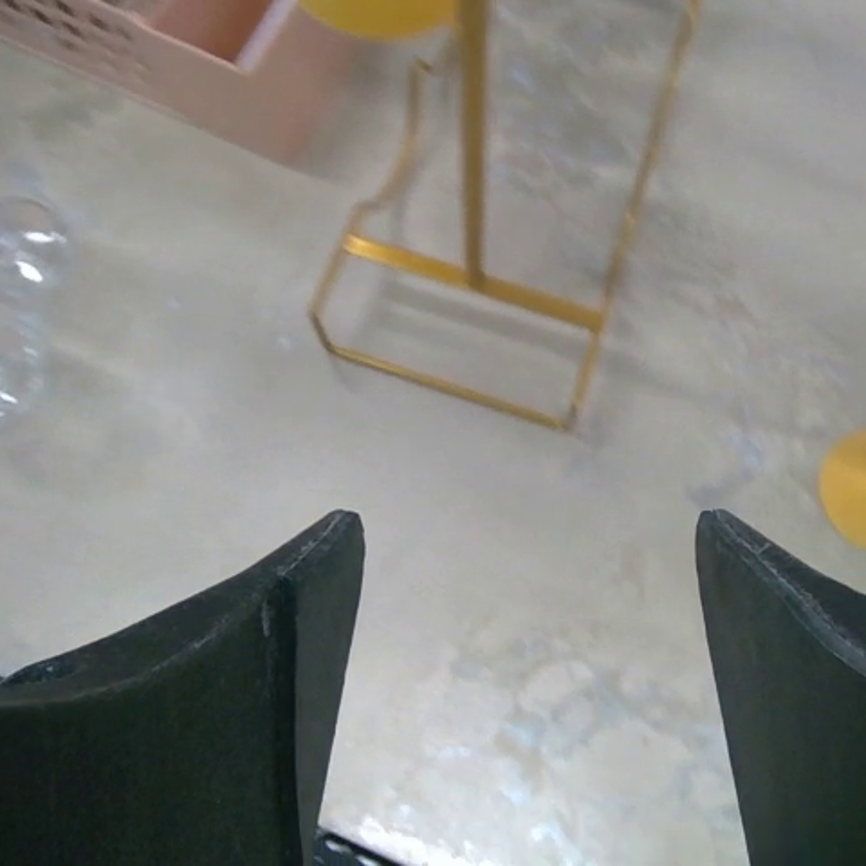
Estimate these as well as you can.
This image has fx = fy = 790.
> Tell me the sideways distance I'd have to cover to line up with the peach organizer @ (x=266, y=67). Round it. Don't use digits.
Fifteen centimetres to the left.
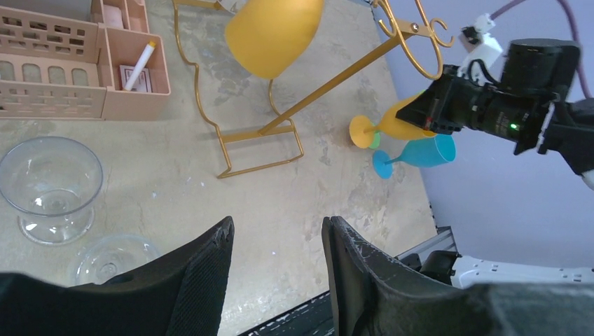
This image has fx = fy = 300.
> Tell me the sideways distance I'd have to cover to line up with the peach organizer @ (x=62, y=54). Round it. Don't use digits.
Twenty-nine centimetres to the left.
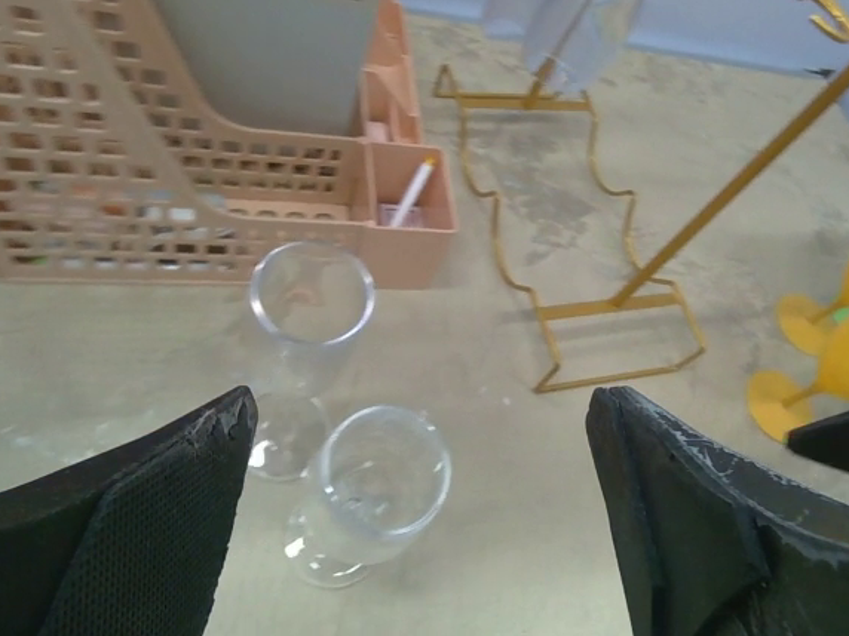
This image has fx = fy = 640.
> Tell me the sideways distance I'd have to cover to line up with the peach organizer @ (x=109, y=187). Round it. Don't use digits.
Twenty-one centimetres to the left.
